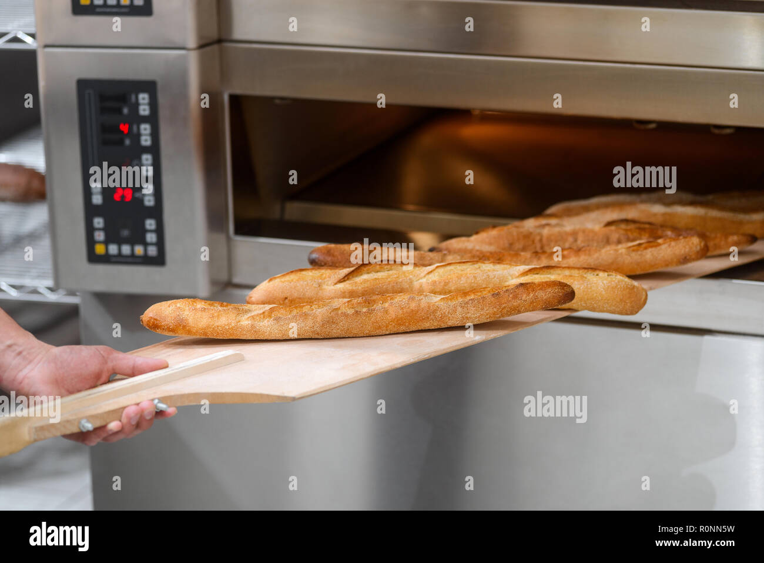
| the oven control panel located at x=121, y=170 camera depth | 1.9 m |
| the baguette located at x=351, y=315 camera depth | 1.5 m |
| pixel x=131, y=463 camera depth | 2.1 m |
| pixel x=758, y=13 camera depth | 1.6 m |
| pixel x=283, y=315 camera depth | 1.5 m |
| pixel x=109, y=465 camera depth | 2.1 m |
